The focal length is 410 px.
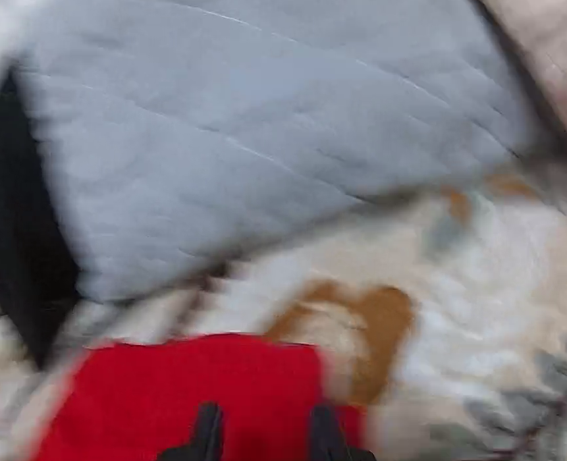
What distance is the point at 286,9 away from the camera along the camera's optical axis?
28.9cm

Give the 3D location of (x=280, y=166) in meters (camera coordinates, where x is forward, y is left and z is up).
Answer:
(0.297, 0.002, 0.048)

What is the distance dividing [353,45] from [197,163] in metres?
0.149

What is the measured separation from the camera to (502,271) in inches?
7.98

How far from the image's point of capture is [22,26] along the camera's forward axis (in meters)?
0.346

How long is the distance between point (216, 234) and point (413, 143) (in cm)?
16.6

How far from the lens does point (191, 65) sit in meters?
0.304

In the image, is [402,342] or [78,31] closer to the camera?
[402,342]

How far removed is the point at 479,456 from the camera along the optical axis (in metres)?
0.133

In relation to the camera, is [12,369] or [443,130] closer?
[443,130]

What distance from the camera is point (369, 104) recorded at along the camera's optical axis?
27.7cm

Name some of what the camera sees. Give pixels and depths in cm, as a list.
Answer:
- garment (186,392): 18.1 cm

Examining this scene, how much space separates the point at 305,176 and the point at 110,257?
0.608 ft

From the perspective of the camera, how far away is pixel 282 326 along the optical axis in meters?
0.252

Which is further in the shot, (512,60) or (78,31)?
(78,31)

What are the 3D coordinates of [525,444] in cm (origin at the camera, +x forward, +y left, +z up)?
(12.6, -10.1, -8.0)

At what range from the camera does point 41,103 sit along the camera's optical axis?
1.131ft

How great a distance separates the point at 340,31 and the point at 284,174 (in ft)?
0.396
